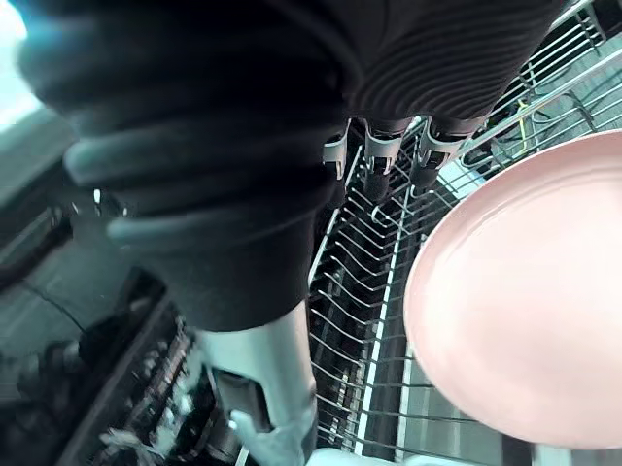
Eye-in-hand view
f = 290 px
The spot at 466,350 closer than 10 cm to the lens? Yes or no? no
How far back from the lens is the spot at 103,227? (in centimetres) 24.0 cm, roughly.
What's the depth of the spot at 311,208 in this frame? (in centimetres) About 6.3 cm.
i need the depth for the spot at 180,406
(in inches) Somewhere near 9.5 in.
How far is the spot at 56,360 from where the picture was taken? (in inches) It's roughly 8.0 in from the lens.
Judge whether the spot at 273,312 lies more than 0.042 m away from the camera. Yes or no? yes
